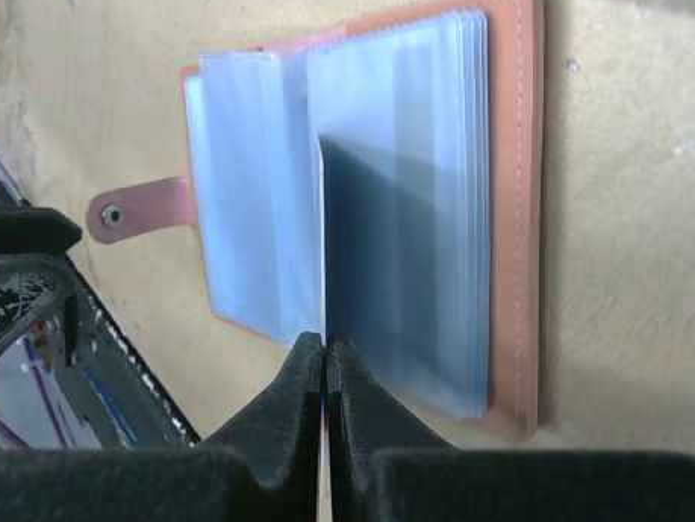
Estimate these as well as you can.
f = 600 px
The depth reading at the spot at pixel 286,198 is one hundred ninety-two millimetres.
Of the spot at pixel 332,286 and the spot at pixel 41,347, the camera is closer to the spot at pixel 332,286.
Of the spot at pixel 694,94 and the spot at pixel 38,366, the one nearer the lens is the spot at pixel 694,94.
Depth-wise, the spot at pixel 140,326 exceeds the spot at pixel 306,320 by one hundred forty-six millimetres.
